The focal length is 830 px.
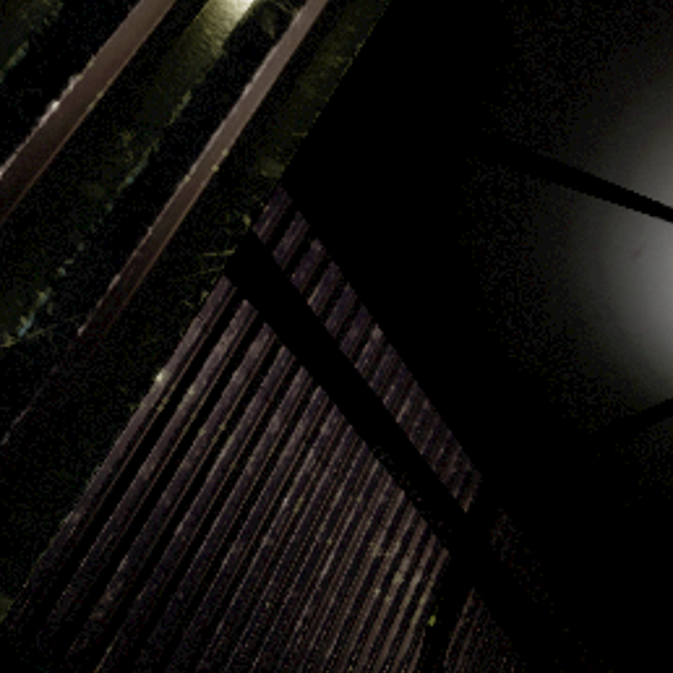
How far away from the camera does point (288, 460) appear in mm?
4089

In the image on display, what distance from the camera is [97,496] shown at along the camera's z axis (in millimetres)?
3235

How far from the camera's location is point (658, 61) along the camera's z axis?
285 centimetres

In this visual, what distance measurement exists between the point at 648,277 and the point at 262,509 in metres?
2.00

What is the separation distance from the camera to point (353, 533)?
4476 millimetres

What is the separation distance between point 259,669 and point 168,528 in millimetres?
960

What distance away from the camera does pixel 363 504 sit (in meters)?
4.55

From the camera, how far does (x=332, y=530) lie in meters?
4.34

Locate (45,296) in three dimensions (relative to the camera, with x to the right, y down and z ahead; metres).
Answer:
(-0.31, -0.04, 0.90)

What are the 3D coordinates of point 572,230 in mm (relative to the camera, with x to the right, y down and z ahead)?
(957, -396, 3542)

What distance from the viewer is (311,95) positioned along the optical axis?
4.05ft

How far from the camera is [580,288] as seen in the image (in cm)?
378

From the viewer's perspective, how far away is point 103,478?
326 cm

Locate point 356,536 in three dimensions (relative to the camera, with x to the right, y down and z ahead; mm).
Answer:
(101, 1127, 4493)

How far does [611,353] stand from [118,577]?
248 cm
